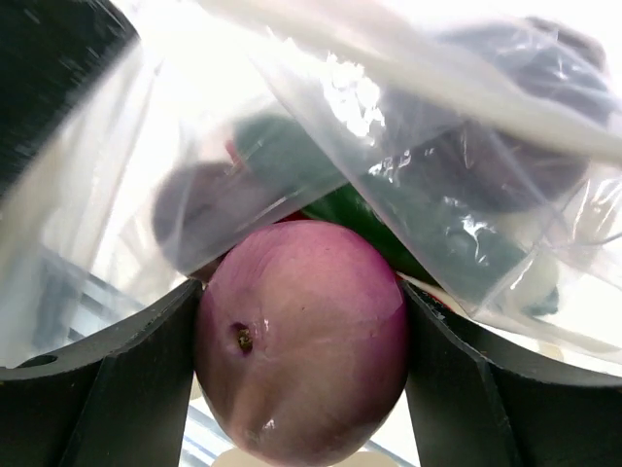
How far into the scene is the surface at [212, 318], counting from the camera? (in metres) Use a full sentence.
The estimated depth of the surface at [212, 318] from the camera is 0.116 metres.
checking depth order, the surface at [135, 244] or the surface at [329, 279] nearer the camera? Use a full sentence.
Measured from the camera, the closer of the surface at [135, 244] and the surface at [329, 279] is the surface at [329, 279].
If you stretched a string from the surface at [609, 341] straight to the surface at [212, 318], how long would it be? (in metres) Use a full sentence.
A string stretched from the surface at [609, 341] to the surface at [212, 318] would measure 0.189 metres.
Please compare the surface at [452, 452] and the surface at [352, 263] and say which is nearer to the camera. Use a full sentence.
Of the two, the surface at [452, 452] and the surface at [352, 263], the one nearest the camera is the surface at [452, 452].
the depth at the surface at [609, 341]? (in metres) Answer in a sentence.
The camera's distance to the surface at [609, 341] comes out to 0.182 metres.
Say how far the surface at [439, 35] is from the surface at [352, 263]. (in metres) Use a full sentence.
A string stretched from the surface at [439, 35] to the surface at [352, 263] would measure 0.148 metres.
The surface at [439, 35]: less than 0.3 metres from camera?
yes
